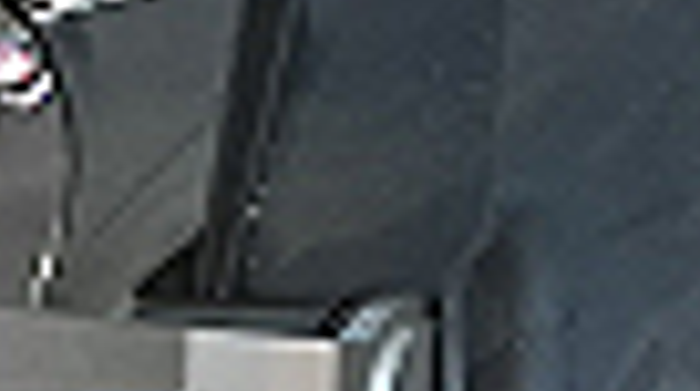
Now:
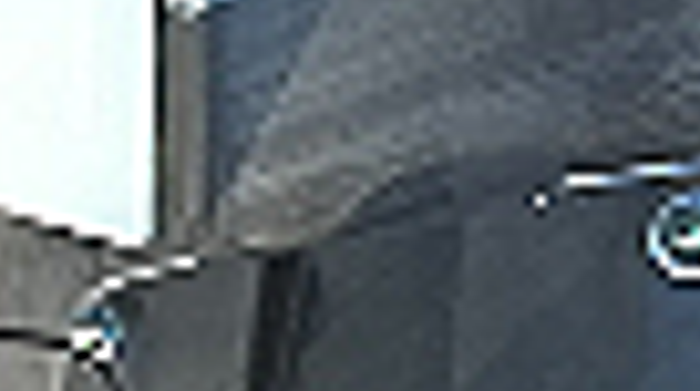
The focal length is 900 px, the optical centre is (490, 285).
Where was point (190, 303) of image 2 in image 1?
[153, 30]
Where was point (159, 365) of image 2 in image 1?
[112, 104]
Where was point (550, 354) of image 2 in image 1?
[630, 79]
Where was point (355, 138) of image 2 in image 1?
out of view
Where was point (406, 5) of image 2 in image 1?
out of view
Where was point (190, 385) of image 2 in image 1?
[150, 130]
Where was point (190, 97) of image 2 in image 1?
out of view
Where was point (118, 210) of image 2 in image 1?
out of view
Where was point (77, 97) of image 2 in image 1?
out of view
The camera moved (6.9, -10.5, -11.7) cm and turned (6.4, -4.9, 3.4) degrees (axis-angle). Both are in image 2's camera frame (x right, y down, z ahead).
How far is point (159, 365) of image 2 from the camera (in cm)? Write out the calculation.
In image 1: (112, 104)
Lens distortion: small
Without the rotation = (112, 104) rotated by (-6.4, 4.9, -3.4) degrees = (198, 230)
Disparity in y = 230 - 365 = -135 px
Pixels from centre = 230 - 285 = -55 px
Depth = (focal length * move down - pixels from centre * move ahead) / disparity = (900 * (-10.5) - (-55) * (-11.7)) / (-135) = (-9450 - 643.5) / (-135) = -10093.5 / (-135) = 74.8 cm
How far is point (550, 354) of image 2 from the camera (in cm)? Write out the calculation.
In image 1: (630, 79)
Lens distortion: small
Without the rotation = (630, 79) rotated by (-6.4, 4.9, -3.4) degrees = (697, 170)
Disparity in y = 170 - 354 = -184 px
Pixels from centre = 170 - 285 = -115 px
Depth = (focal length * move down - pixels from centre * move ahead) / disparity = (900 * (-10.5) - (-115) * (-11.7)) / (-184) = (-9450 - 1345.5) / (-184) = -10795.5 / (-184) = 58.7 cm
